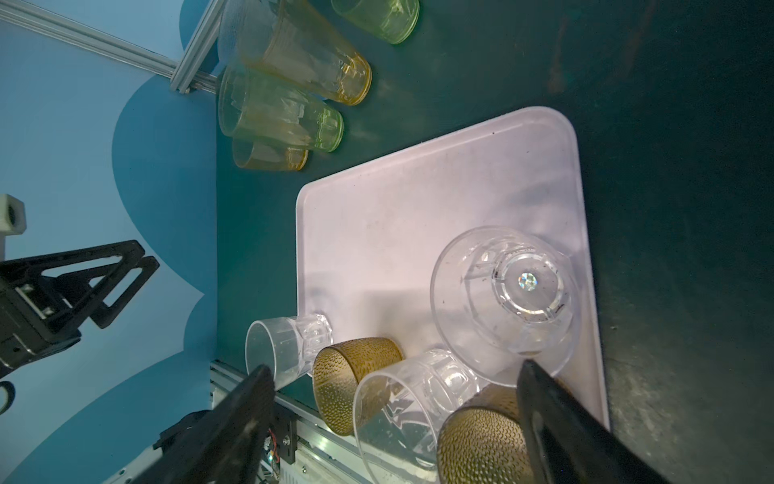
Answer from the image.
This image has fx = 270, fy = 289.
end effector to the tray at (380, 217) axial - 0.241m.
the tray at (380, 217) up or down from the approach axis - Down.
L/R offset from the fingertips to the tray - Left by 0.007m.
